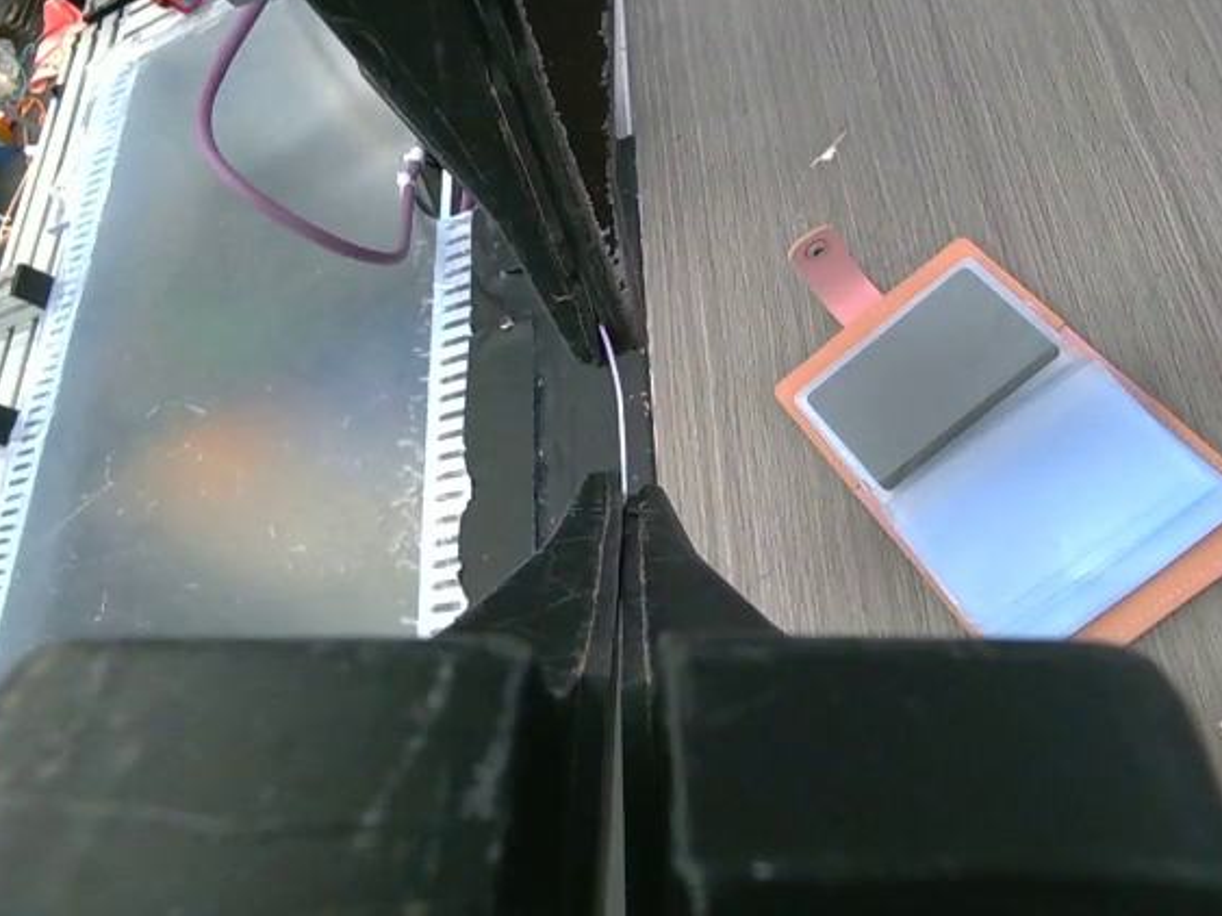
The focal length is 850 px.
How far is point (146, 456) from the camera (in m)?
0.541
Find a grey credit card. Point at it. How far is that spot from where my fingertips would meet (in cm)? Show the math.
Where the fingertips would meet: pixel (623, 497), depth ~ 14.9 cm
Grey credit card: pixel (962, 350), depth ~ 33.6 cm
Forward = object depth - fingertip depth = 33.6 - 14.9 = 18.7 cm
Right of the fingertips ~ 13.1 cm
Down from the fingertips ~ -3.5 cm
Distance = sqrt(forward**2 + right**2 + down**2) = sqrt(18.7**2 + 13.1**2 + (-3.5)**2) = 23.1 cm
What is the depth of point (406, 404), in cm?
46.0
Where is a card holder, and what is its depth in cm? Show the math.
Pixel: (1073, 513)
Edge pixels: (845, 328), (1172, 606)
Apparent span = sqrt((1172 - 845)**2 + (606 - 328)**2) = 429 px
Real span ~ 15.6 cm
Distance from the camera = focal length * real span / apparent span = 850 * 15.6 / 429 = 30.9 cm
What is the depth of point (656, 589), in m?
0.092
